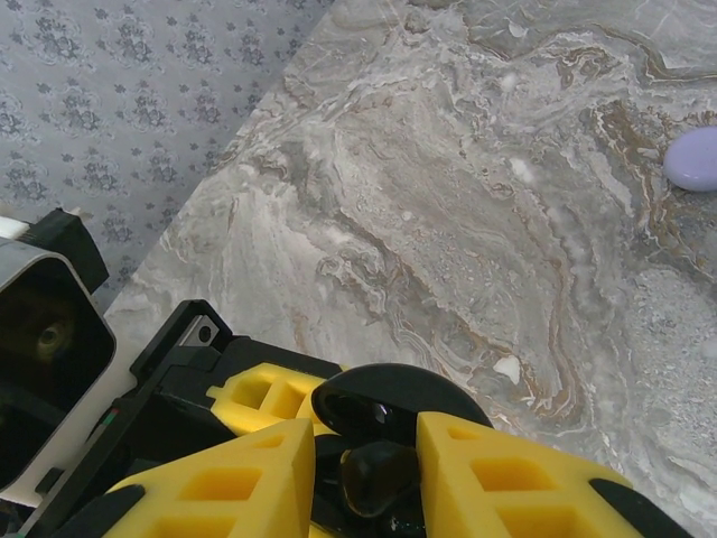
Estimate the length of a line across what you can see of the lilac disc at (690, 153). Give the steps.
Physical size ~ 4.6 cm
Edges: (690, 130), (690, 191)
Size in pixels = 191 - 130 = 61 px
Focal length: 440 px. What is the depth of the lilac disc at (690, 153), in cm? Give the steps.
Distance = focal length * physical size / size in pixels = 440 * 4.6 / 61 = 33.2 cm
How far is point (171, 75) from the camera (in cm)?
62.1
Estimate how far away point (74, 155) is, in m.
0.583
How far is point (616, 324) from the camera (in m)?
0.308
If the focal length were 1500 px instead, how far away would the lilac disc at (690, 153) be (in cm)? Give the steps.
Distance = focal length * physical size / size in pixels = 1500 * 4.6 / 61 = 113.1 cm
